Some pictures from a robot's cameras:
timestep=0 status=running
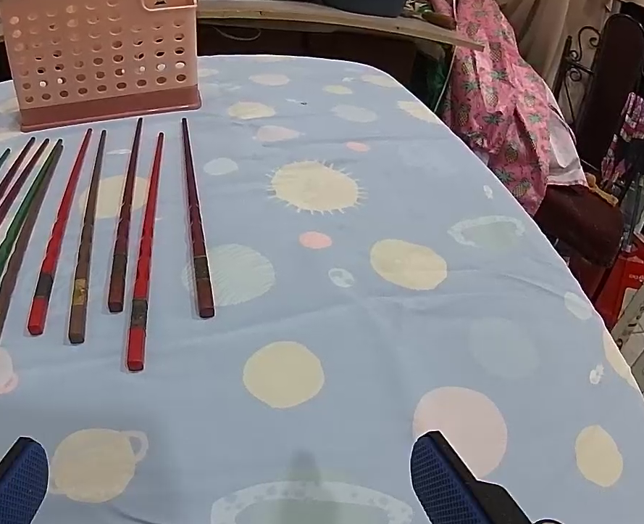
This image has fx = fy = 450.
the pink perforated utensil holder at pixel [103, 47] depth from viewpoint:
34 centimetres.
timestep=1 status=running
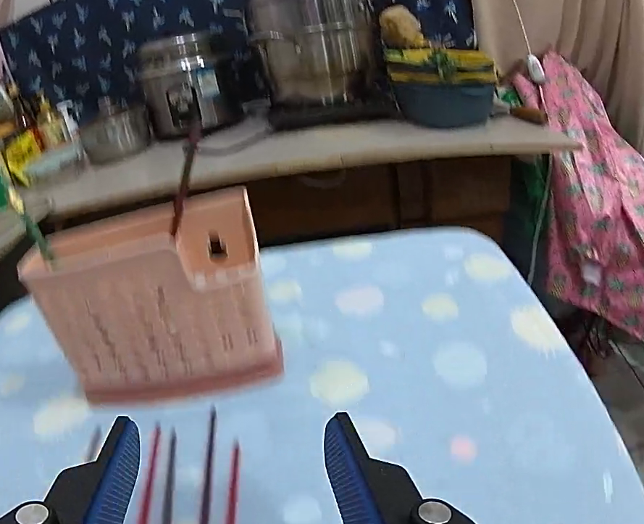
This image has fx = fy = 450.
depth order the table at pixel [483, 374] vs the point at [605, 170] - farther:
The point at [605, 170].
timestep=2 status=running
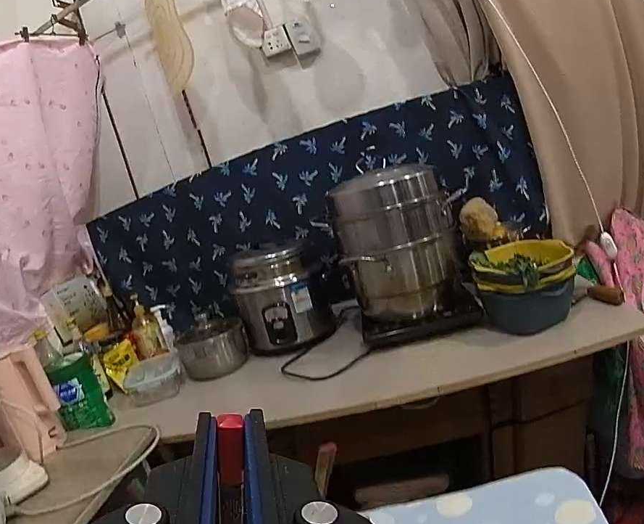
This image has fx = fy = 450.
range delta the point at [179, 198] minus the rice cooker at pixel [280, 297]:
26 centimetres.
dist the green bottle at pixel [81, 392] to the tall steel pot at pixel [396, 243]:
77 centimetres.
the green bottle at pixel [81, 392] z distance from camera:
87 centimetres.
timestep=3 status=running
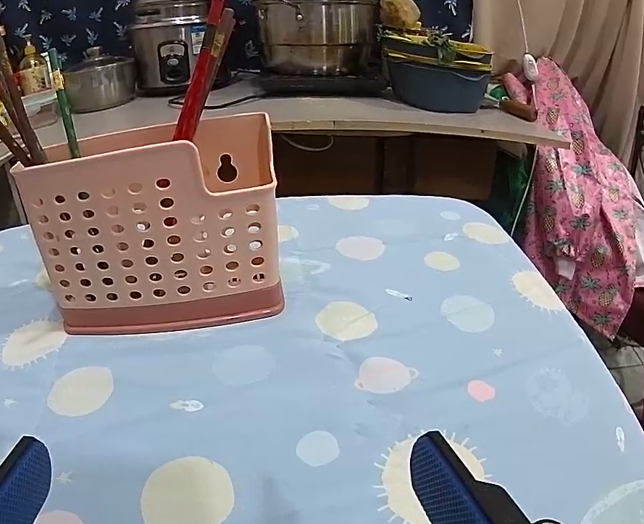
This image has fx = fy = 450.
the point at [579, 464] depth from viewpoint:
23 centimetres.
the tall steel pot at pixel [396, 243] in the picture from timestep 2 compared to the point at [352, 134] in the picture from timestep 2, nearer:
The tall steel pot at pixel [396, 243] in the picture from timestep 2.
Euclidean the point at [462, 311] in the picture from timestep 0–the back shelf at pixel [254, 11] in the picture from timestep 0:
77 centimetres.
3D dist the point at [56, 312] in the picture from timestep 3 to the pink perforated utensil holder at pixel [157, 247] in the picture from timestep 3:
14 centimetres.
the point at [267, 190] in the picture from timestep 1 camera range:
88 centimetres.
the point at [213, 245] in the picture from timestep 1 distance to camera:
36 centimetres.
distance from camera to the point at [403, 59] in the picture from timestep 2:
133 centimetres.
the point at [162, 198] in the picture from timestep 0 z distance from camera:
28 centimetres.
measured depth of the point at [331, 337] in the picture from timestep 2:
117 centimetres.
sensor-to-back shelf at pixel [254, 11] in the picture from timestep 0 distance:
78 centimetres.
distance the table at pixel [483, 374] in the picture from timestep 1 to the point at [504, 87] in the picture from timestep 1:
105 centimetres.
